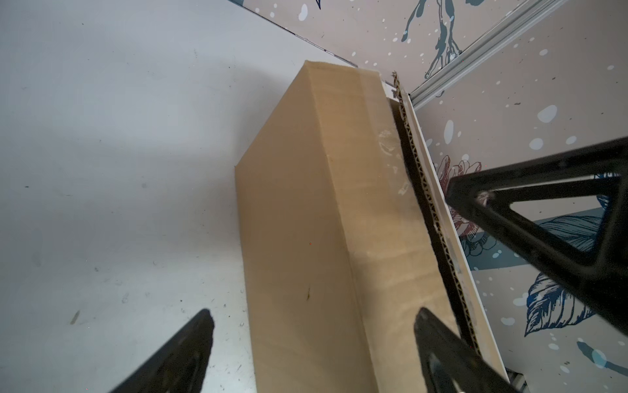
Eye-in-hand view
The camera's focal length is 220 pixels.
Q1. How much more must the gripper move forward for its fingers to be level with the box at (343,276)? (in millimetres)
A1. About 25 mm.

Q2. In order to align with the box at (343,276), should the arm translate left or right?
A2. Right.

